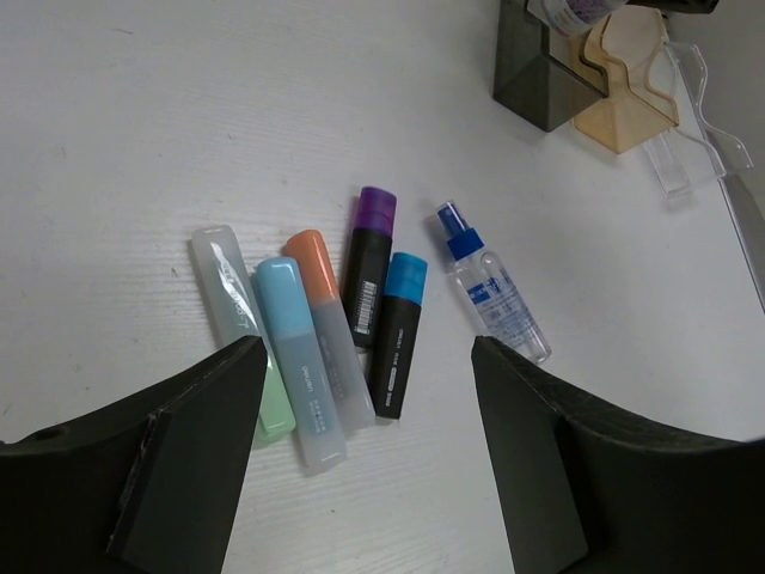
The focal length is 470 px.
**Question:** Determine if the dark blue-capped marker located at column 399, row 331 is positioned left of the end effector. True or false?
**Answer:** False

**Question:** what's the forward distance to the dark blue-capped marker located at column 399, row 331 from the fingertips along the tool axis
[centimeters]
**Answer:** ~8.3 cm

